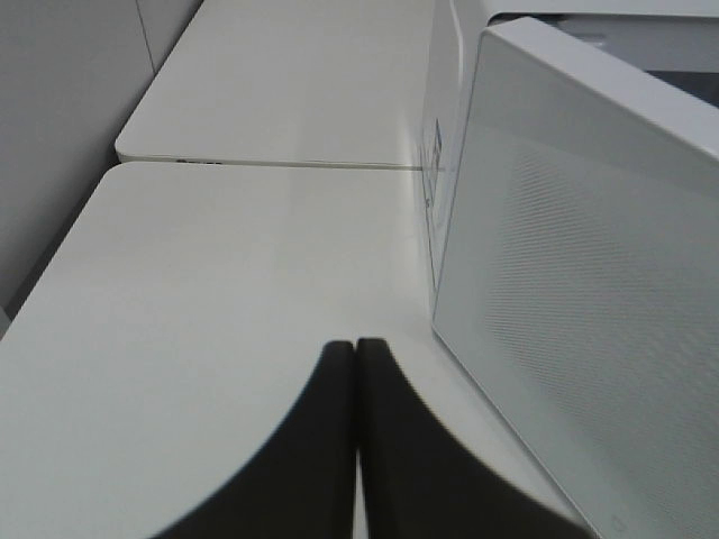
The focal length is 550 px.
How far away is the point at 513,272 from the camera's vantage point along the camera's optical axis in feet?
1.04

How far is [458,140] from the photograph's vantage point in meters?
0.33

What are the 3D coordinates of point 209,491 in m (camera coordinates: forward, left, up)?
(0.355, 0.094, -0.156)

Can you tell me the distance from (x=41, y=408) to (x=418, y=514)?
0.42 m

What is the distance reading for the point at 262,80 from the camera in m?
0.75

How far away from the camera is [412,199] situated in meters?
0.57

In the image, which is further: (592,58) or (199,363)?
(199,363)

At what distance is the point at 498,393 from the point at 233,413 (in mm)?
186

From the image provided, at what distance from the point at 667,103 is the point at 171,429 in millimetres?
352

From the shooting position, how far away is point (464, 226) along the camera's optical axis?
1.145 ft

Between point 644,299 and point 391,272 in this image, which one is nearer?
point 644,299

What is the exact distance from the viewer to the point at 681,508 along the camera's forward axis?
0.26 m

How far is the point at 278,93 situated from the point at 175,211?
0.25 meters

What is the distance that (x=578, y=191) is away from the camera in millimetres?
256

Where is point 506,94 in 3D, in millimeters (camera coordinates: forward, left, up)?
(279, -74, 75)

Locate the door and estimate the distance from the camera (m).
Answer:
[584, 281], 0.269 m

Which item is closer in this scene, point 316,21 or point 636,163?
point 636,163

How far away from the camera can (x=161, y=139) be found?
641 mm
